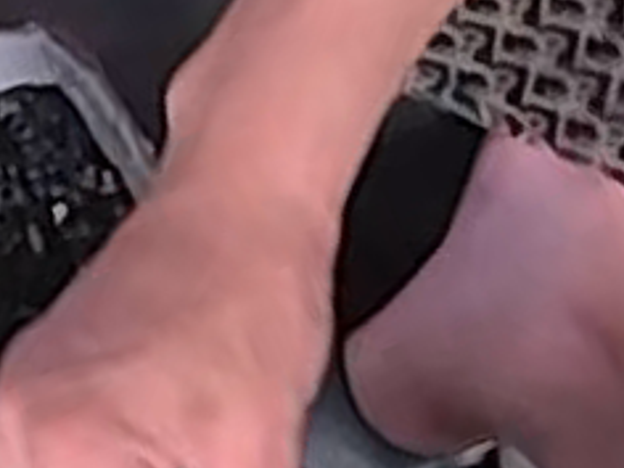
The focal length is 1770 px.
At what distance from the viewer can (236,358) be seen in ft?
1.387

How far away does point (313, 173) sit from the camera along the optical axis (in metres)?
0.442

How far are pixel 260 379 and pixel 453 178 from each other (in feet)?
0.598

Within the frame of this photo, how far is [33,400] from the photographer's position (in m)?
0.415

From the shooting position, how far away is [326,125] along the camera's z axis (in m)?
0.441

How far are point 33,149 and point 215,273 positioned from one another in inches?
10.40

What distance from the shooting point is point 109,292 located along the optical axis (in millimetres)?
433

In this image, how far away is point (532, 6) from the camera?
1.775 ft

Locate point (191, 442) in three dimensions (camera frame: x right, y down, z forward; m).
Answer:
(-0.029, 0.050, 0.428)

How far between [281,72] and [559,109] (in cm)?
13.3

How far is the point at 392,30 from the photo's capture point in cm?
44.1

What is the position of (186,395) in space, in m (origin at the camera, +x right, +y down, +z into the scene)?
(-0.030, 0.038, 0.420)

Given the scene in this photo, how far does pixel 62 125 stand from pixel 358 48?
25.8cm

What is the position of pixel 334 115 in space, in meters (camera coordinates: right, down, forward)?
(0.005, -0.029, 0.441)

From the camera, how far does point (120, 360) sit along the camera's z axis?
0.417m

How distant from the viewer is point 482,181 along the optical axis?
1.912 feet
